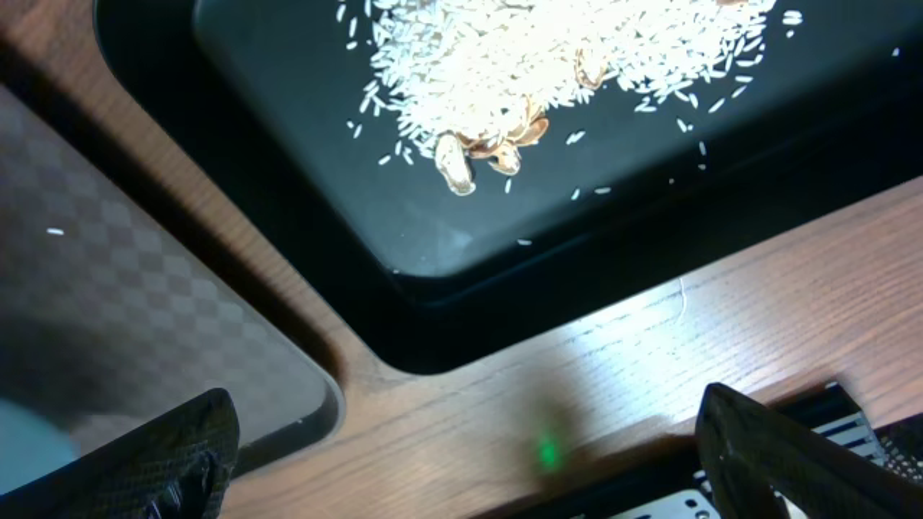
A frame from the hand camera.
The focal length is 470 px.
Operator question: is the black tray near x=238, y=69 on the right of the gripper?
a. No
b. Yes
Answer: a
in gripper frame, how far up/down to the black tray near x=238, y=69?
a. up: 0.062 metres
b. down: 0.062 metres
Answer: a
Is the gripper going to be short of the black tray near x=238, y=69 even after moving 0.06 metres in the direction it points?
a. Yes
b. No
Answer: a
